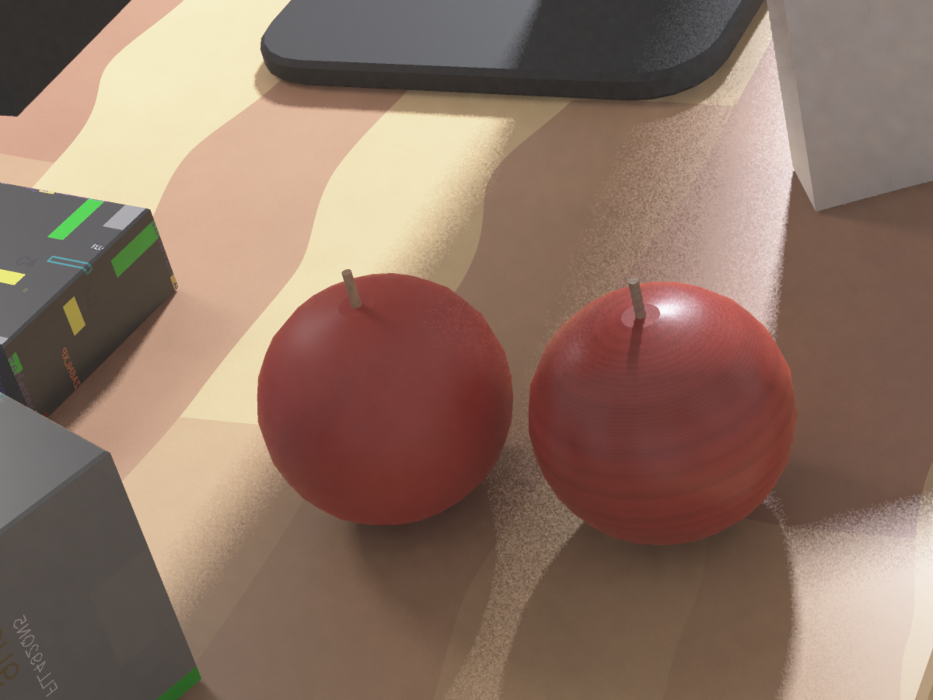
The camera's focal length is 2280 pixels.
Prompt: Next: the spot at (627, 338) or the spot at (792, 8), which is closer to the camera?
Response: the spot at (627, 338)

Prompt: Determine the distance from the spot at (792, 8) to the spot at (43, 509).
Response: approx. 24.6 centimeters

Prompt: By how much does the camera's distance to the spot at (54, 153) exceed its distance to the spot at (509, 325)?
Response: approx. 13.5 centimeters

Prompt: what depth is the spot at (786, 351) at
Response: approx. 60.3 centimeters

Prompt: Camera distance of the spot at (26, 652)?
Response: approx. 50.9 centimeters

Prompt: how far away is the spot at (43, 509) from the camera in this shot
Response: approx. 50.0 centimeters

